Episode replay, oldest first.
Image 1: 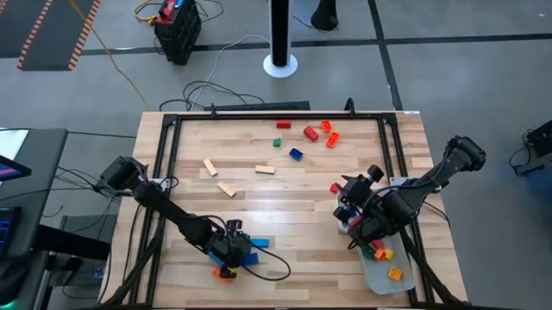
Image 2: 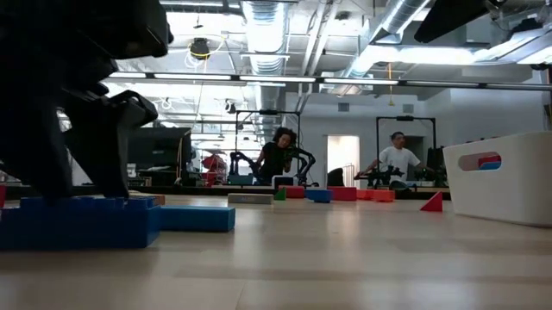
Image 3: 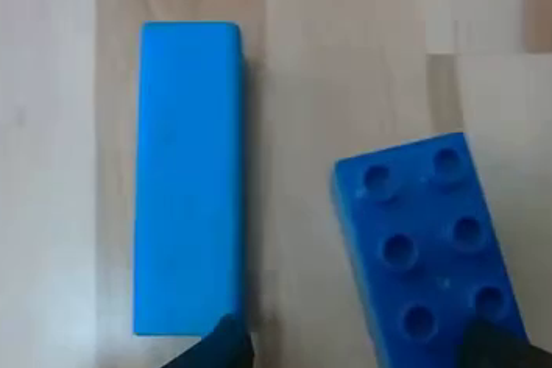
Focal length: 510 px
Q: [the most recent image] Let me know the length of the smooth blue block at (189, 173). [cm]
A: 7.5cm
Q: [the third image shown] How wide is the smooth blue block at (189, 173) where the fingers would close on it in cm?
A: 2.5cm
